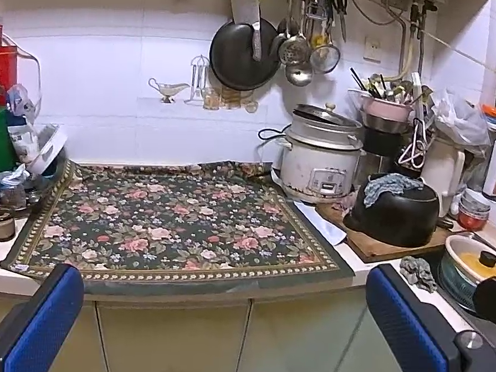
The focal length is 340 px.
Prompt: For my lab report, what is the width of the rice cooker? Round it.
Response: 24 cm

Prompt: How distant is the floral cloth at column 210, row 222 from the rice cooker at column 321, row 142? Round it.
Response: 39 cm

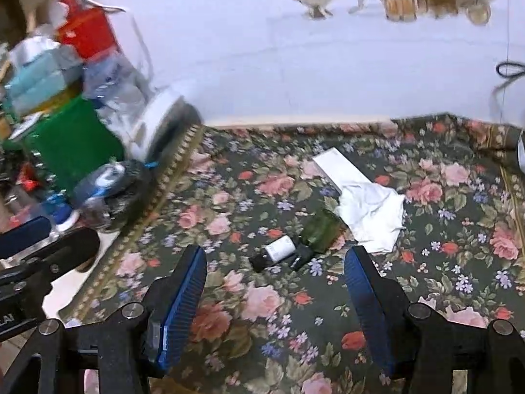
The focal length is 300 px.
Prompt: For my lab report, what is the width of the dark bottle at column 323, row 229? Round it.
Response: 4 cm

